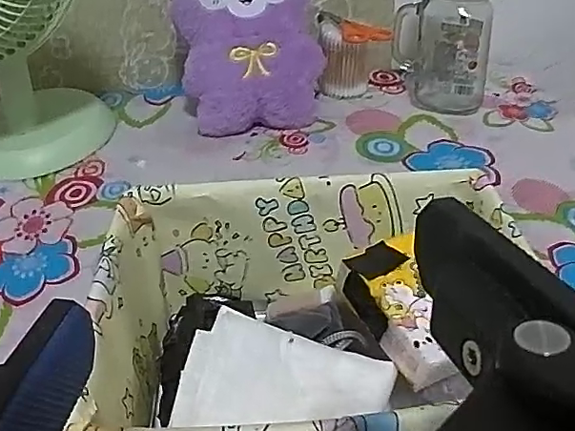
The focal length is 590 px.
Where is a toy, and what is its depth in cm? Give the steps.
Position in the image: (255, 62)
Edge pixels: (185, 39), (308, 18)
Span in the image = √((308 - 185)² + (39 - 18)²) = 125 px
Real span ≈ 12.2 cm
Depth = focal length × real span / span in the image = 590 × 12.2 / 125 = 57.6 cm
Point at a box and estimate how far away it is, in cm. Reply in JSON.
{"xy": [255, 238], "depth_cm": 30.9}
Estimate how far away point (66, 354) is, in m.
0.10
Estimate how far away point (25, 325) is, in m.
0.33
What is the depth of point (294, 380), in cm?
22.8
